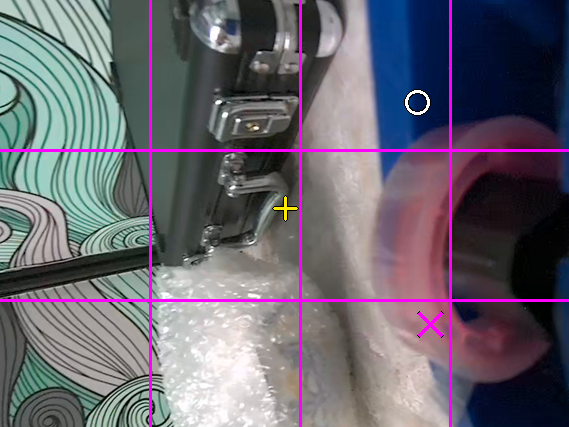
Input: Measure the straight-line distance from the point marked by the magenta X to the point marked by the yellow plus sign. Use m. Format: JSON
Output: {"answer_m": 0.257}
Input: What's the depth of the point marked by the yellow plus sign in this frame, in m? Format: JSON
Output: {"answer_m": 0.320}
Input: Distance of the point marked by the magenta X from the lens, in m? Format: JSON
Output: {"answer_m": 0.064}
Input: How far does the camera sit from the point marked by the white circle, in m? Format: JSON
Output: {"answer_m": 0.076}
